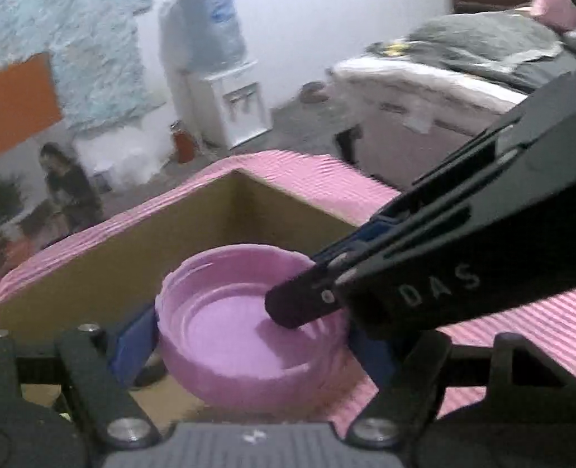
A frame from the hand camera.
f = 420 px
the spot at column 174, row 240 distance to camera: 0.433 metres
the spot at column 424, row 466 depth (from camera): 0.053 metres
depth offset the spot at column 309, row 79 relative to the spot at column 255, row 397: 2.188 metres
nearer of the spot at column 313, row 110 and the spot at column 192, row 22: the spot at column 192, row 22
point-to-point distance the spot at column 255, row 397–the spot at column 440, row 48: 0.898 metres
sensor-to-spot at column 440, row 48 distance: 0.814 metres
